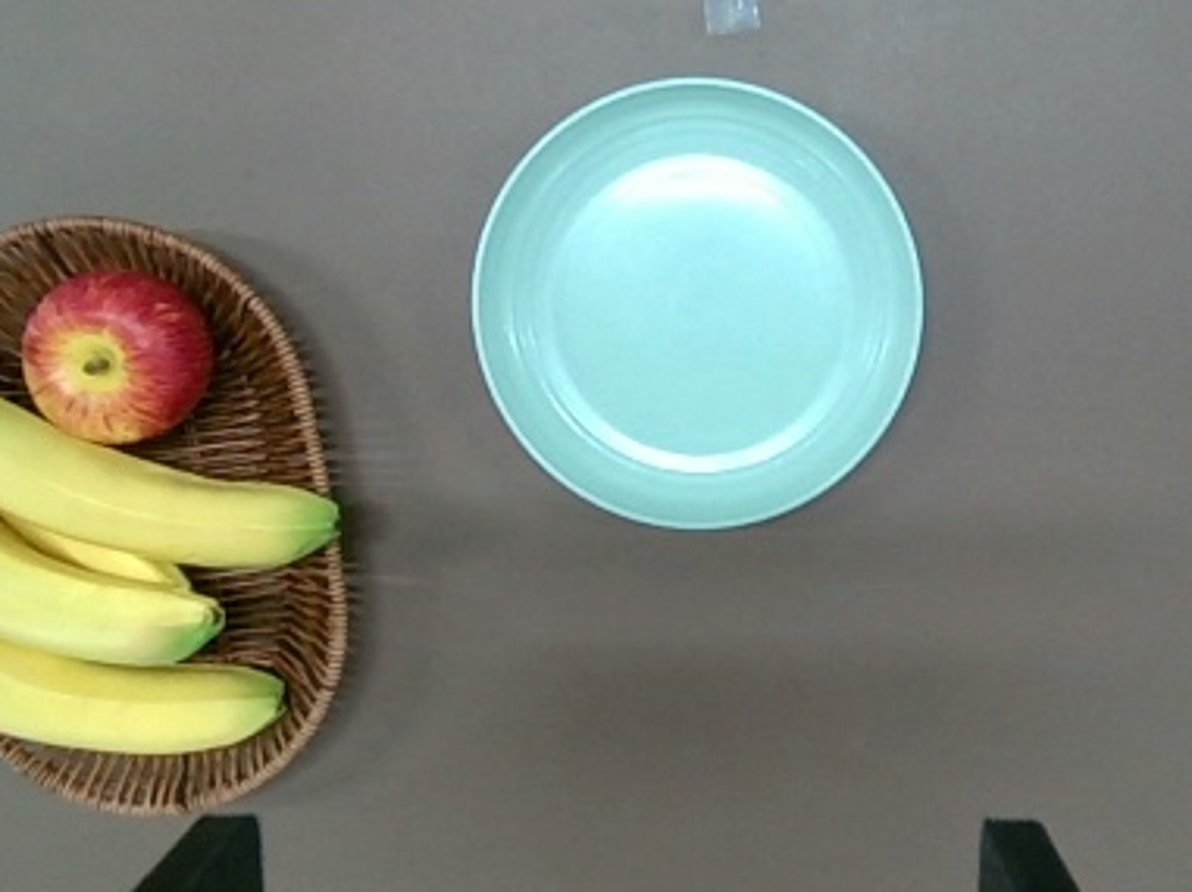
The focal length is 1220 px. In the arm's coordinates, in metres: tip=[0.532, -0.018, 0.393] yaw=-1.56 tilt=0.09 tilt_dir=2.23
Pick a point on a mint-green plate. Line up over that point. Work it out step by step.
Mint-green plate: pixel (696, 295)
Spot straight below the gripper: (739, 401)
Error right in the image ~ -0.018 m
Error up in the image ~ 0.048 m
Image right, in the arm's axes = (cos(yaw), sin(yaw)) = (cos(-1.56), sin(-1.56)) = (0.011, -1.000)
Image up, in the arm's axes = (-sin(yaw), cos(yaw)) = (1.000, 0.011)
Move = error right * image right + error up * image up = -0.018 * (0.011, -1.000) + 0.048 * (1.000, 0.011) = (0.048, 0.019) m
Goal = tip + move = (0.532, -0.018) + (0.048, 0.019) = (0.580, 0.001) m
Distance to move = sqrt(0.048**2 + 0.019**2) = 0.052 m
Lined up before the move (within 0.02 m)? 0.052 >= 0.02, so no
